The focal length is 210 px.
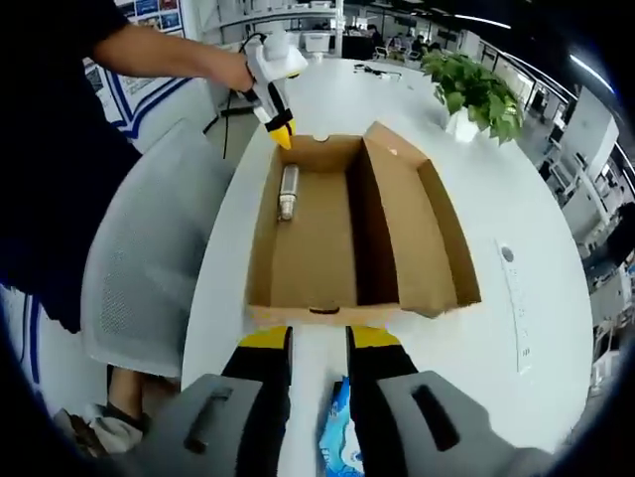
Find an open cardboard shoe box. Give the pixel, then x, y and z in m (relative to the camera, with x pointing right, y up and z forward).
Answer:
(357,224), at (0.066, 0.018, 0.343)

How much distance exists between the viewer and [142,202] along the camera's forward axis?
0.25m

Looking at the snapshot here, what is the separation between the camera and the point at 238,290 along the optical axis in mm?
285

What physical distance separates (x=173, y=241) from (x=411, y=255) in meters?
0.36

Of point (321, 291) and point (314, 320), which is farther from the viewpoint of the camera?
point (321, 291)

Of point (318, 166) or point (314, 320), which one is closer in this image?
point (314, 320)

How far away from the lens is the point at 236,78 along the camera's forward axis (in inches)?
8.87

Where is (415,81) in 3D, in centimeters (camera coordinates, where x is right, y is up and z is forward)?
(59.3, 93.4, 92.3)

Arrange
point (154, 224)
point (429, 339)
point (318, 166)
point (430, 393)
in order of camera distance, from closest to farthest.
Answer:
point (430, 393), point (429, 339), point (154, 224), point (318, 166)

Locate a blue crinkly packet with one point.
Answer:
(337, 442)

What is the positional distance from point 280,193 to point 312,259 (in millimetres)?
129

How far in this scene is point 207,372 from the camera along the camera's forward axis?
0.707 ft

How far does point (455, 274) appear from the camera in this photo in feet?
0.89

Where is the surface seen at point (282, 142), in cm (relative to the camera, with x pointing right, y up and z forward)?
(-6.1, 15.5, 32.5)

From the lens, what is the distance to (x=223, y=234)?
1.107ft

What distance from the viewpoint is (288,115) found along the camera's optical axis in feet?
1.06

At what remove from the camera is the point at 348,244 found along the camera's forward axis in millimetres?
322

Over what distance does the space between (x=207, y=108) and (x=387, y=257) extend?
2.50m

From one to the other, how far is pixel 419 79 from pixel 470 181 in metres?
1.11
